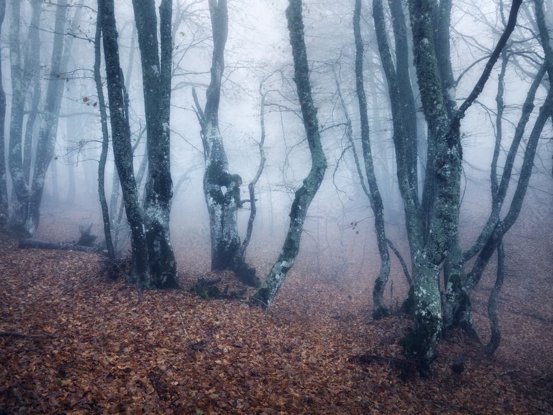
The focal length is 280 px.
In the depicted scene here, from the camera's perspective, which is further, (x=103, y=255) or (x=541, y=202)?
(x=541, y=202)

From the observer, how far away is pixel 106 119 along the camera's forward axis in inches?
360

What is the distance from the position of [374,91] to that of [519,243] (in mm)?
13467

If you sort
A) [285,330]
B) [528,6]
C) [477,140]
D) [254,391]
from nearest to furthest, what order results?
[254,391]
[285,330]
[528,6]
[477,140]

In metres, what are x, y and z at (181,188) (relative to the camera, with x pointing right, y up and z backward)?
(-9.85, 1.95, -29.49)

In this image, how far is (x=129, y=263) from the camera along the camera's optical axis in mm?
7097

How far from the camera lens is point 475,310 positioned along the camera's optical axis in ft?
31.1

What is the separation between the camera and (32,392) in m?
3.28

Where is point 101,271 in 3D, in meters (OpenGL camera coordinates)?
(-4.33, -1.59, -7.02)

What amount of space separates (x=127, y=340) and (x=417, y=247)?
266 inches

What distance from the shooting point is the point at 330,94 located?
19149mm

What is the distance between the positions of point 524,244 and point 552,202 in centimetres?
474

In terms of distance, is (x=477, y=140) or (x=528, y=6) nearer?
(x=528, y=6)

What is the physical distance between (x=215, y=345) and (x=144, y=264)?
2791mm

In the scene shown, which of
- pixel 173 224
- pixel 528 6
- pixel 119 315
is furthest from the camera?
pixel 173 224

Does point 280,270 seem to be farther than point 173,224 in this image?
No

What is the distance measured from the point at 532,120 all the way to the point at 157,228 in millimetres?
47609

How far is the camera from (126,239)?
1260cm

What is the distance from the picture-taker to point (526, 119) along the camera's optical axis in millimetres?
7588

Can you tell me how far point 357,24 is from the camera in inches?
373

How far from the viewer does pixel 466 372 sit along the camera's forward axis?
18.6ft

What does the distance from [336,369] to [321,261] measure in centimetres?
1122

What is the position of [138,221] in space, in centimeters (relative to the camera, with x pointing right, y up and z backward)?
(-311, -32, -639)
